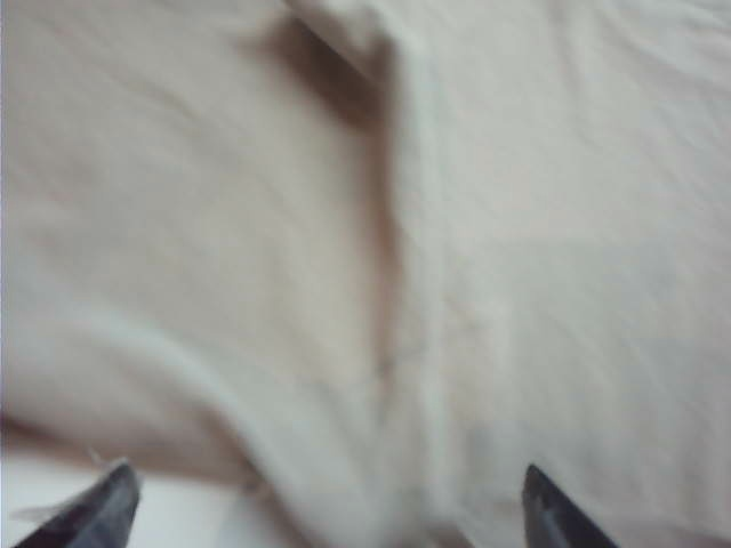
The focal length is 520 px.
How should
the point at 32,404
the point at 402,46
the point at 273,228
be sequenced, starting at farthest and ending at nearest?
the point at 402,46, the point at 273,228, the point at 32,404

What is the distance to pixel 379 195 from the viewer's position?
0.211m

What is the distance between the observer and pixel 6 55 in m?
0.181

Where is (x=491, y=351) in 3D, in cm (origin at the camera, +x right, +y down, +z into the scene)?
(4.7, 3.1, 21.0)

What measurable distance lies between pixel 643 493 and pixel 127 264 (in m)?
0.217

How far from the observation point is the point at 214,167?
194 millimetres

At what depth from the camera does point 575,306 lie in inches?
8.90

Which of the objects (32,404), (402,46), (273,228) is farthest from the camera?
(402,46)

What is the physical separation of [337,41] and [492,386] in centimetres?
15.8

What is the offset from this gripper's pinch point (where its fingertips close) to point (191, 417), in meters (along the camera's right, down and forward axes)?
(-0.052, 0.009, 0.077)

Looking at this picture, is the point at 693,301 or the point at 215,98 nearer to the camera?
the point at 215,98

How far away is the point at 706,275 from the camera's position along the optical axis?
9.74 inches

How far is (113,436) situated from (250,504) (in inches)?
1.92

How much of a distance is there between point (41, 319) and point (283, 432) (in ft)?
0.282

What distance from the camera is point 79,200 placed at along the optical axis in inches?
6.99

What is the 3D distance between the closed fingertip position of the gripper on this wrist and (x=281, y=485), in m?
0.090

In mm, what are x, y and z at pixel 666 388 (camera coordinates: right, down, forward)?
(126, 49, 226)

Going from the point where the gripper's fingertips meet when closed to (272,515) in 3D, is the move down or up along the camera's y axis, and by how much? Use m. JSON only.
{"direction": "down", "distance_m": 0.042}

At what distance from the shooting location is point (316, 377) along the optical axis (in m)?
0.187

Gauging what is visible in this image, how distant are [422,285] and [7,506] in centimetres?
15.3

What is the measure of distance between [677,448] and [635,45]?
0.201 metres

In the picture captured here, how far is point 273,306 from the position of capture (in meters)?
0.188

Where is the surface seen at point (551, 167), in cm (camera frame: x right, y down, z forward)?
(8.1, -5.0, 23.9)

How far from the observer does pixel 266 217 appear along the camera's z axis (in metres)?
0.195

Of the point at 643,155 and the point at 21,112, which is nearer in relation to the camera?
the point at 21,112

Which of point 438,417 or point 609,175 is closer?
point 438,417

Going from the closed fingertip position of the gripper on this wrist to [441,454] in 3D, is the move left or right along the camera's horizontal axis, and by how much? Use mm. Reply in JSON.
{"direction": "right", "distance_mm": 34}
